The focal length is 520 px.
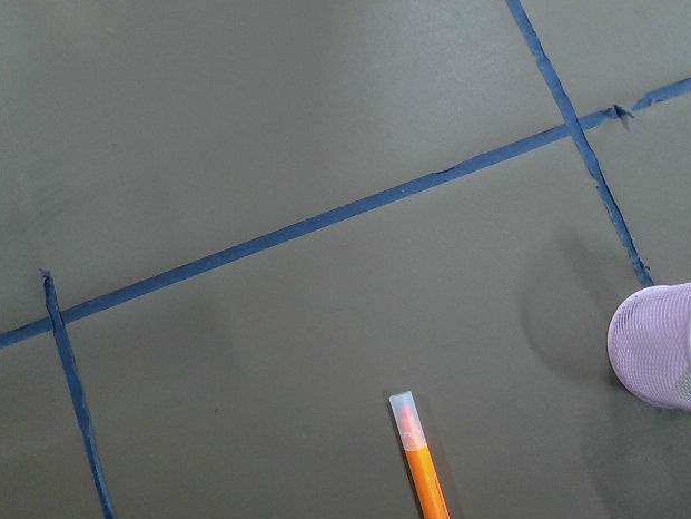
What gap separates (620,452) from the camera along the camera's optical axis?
34.4 cm

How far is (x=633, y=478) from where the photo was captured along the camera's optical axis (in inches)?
13.42

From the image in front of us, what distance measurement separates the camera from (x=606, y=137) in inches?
14.88

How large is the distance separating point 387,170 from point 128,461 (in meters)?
0.273

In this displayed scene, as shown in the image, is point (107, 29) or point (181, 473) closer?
point (181, 473)

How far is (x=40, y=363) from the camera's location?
0.367 meters

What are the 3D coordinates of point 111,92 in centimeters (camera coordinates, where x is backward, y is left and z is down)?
(-39.7, 17.9, -12.7)

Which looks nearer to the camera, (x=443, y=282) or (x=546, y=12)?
(x=443, y=282)

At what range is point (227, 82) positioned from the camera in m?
0.395

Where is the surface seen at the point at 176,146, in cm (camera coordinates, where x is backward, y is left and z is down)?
(-38.8, 12.6, -8.5)

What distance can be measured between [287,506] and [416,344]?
139 millimetres

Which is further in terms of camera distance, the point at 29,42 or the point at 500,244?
the point at 29,42

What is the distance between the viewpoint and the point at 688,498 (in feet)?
1.108

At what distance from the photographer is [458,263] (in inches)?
14.47

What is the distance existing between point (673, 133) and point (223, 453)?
39.5 centimetres

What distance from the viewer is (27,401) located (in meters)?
0.363

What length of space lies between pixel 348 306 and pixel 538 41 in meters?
0.246

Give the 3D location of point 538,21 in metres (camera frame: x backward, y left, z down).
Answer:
(-0.394, -0.147, -0.181)

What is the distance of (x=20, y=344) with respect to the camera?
370 mm

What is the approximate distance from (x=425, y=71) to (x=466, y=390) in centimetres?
23.5

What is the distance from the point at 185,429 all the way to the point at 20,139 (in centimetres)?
25.1
